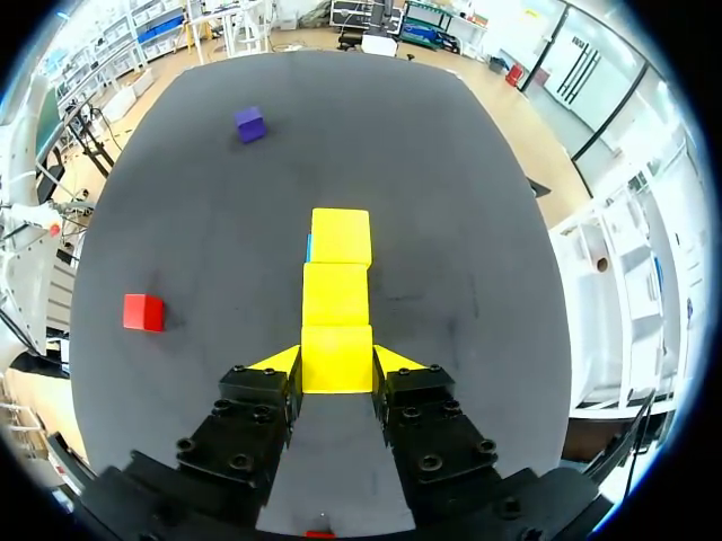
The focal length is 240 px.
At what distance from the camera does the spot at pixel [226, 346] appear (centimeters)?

17.2 cm

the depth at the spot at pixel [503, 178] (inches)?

11.1 in

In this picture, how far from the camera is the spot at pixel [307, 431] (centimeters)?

15.6 cm

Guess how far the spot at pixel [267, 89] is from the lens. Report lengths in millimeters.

294 mm

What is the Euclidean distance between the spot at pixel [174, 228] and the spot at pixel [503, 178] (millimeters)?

430 mm

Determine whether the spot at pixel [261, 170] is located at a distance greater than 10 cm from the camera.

yes

